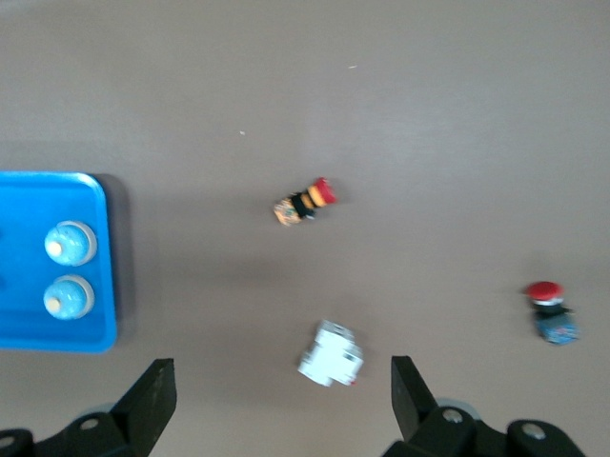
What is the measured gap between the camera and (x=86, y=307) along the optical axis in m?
0.539

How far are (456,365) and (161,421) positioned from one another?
1.587 ft

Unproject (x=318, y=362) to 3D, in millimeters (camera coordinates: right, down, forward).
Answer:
(16, 181, 505)

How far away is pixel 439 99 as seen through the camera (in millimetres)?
466

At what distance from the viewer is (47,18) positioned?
0.495 meters

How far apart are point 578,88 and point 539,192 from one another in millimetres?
132

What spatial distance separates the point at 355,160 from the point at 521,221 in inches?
9.14

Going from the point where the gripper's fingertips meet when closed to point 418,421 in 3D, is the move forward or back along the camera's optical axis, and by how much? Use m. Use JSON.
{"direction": "back", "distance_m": 0.051}

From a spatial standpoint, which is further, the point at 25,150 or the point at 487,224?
the point at 25,150

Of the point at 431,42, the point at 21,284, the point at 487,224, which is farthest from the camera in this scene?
the point at 21,284

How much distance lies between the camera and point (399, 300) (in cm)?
51.4

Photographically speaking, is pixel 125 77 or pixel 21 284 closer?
pixel 125 77

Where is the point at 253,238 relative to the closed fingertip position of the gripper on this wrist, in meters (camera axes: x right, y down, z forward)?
(-0.065, -0.048, 0.355)

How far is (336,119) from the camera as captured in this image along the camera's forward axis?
482 mm

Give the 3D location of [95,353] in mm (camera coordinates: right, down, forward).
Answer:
(-333, 195, 576)

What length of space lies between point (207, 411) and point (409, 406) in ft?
1.771

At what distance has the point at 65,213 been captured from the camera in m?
0.536

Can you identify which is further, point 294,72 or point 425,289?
point 425,289

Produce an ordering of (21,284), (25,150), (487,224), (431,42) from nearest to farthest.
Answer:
(431,42)
(487,224)
(25,150)
(21,284)

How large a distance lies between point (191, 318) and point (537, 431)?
1.700 feet

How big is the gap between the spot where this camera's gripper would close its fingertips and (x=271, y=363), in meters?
0.412

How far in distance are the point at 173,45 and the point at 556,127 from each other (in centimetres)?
50.3

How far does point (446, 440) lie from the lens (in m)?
0.094

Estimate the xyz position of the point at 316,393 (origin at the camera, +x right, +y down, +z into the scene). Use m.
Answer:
(0.014, 0.246, 0.551)

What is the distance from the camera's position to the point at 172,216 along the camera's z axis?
525 mm

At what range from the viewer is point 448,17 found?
44.9 centimetres

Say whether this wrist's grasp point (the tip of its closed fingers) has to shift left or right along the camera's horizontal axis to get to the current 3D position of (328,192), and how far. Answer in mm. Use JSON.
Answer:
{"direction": "right", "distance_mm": 37}
